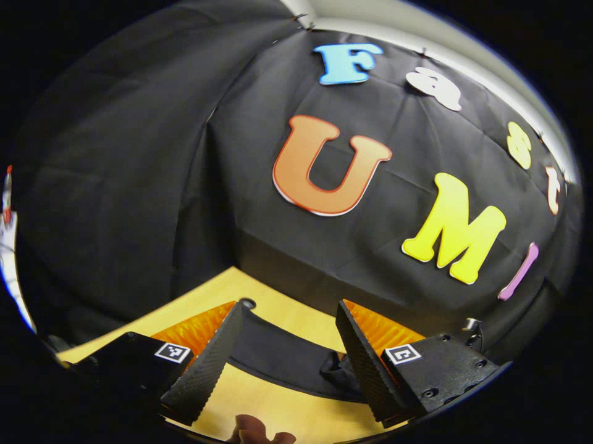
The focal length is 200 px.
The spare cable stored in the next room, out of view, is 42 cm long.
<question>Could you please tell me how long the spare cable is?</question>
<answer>The spare cable is 42 cm long.</answer>
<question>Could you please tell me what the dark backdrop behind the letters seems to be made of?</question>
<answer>It seems to be made of black fabric.</answer>
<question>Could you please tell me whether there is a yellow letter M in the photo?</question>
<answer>Yes, there is a yellow letter M.</answer>
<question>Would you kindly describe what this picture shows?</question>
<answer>A fisheye view shows a gripper with two black and orange fingers over a light wood-coloured surface, facing a black backdrop with colourful letters that spell "Fast UMI".</answer>
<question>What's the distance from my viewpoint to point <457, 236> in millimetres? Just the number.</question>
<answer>428</answer>
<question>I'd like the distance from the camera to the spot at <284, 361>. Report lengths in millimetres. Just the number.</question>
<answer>394</answer>
